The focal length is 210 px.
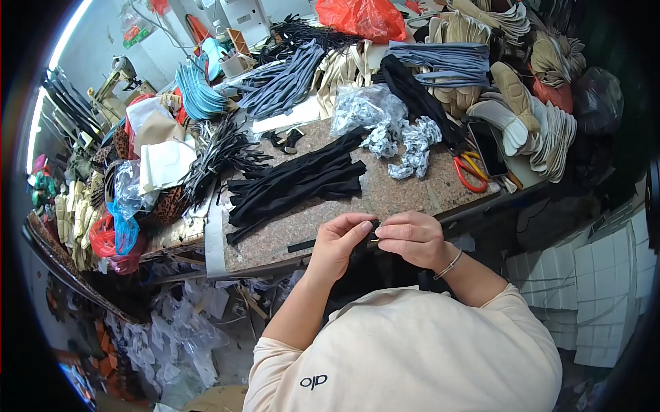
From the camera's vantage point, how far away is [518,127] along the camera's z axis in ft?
1.211

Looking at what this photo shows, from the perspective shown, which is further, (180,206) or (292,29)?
(292,29)

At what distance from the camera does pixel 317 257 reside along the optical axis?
11.13 inches

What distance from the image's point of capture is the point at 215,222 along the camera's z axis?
48.6cm

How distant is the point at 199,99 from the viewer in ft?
1.831

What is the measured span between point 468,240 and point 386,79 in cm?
95.3

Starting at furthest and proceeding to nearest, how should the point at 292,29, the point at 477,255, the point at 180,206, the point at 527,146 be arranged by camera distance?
the point at 477,255 → the point at 292,29 → the point at 180,206 → the point at 527,146

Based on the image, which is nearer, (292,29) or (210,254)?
(210,254)

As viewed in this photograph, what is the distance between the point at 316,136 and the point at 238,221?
286 mm

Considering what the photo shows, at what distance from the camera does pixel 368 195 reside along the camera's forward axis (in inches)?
17.81

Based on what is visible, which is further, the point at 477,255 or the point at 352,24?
the point at 477,255

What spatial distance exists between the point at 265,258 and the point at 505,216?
1256mm

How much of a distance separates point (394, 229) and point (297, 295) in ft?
0.565

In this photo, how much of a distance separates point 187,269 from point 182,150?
3.178 feet

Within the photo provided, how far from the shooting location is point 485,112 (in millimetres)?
402

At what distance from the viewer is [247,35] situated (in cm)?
64.8

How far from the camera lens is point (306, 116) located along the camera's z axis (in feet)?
1.901

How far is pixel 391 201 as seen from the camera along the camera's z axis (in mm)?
440

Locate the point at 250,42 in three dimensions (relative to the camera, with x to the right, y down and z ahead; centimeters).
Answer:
(-39.3, -70.2, 68.1)

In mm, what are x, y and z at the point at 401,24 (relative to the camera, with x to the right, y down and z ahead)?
(199, -563, 478)

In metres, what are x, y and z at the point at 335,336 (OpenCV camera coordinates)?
(-0.005, 0.172, 0.229)

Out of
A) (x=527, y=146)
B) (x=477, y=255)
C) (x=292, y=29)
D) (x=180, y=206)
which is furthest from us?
(x=477, y=255)

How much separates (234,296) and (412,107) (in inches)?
52.31
